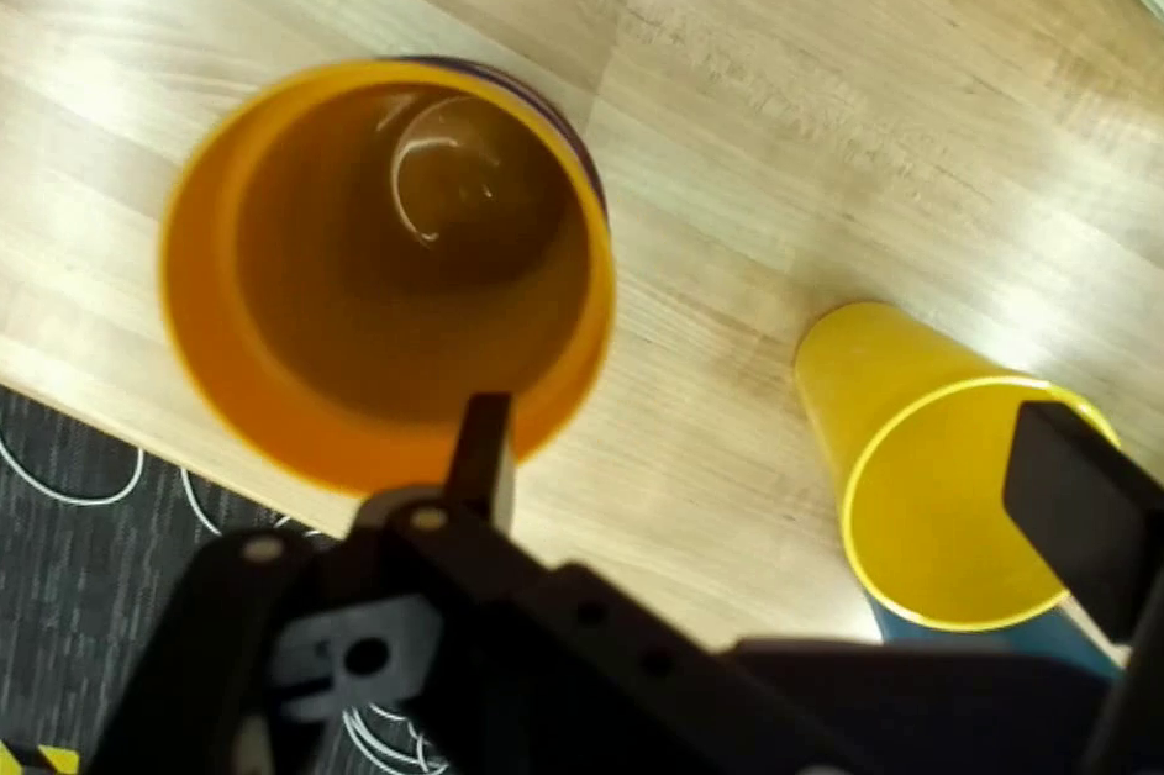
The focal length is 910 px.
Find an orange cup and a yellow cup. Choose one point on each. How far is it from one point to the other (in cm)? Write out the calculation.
Orange cup: pixel (385, 264), depth ≈ 28.3 cm
Yellow cup: pixel (912, 402), depth ≈ 26.7 cm
Offset across the image ≈ 16.5 cm
Depth offset = 28.3 - 26.7 = 1.6 cm
Distance = √(offset across the image² + depth offset²) = √(16.5² + 1.6²) = 16.6 cm
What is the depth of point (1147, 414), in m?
0.406
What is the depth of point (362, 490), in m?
0.189
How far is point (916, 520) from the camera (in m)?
0.329
